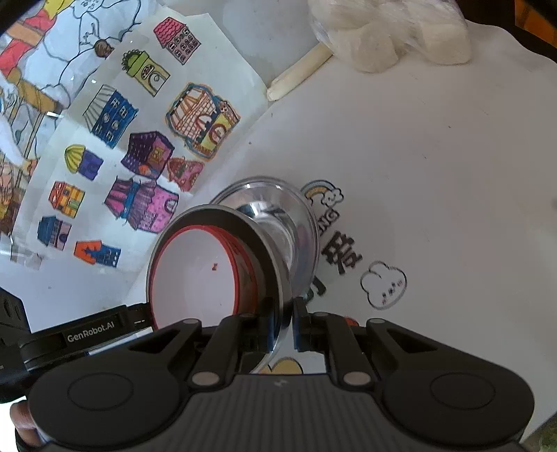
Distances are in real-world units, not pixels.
**Question:** Now find how far pixel column 307, row 221 is from pixel column 405, row 154. Tell me briefly.
**Answer:** Roughly 12.3 cm in a straight line.

**Question:** Is pixel column 307, row 221 less than 30 cm away from where the picture was taken?
**Answer:** yes

**Question:** How far is pixel column 427, row 109 to pixel column 284, row 131? Tell me briefly.
**Answer:** Estimated: 17.5 cm.

**Question:** How much deeper does pixel column 284, row 131 sit in the image than pixel column 405, row 154? Tell me briefly.
**Answer:** 7.5 cm behind.

**Question:** Who's farther from the camera here, pixel column 327, row 55 or pixel column 427, row 109? Tell me briefly.
**Answer:** Pixel column 327, row 55, I'd say.

**Question:** Check whether the distance from the camera to pixel column 469, row 147 exceeds 50 cm.
**Answer:** no

**Question:** the depth at pixel column 328, row 240? Tell me briefly.
**Answer:** Roughly 24.5 cm from the viewpoint.

**Question:** dist pixel column 469, row 147 to pixel column 327, row 55? Tell me briefly.
**Answer:** Straight line: 22.9 cm.

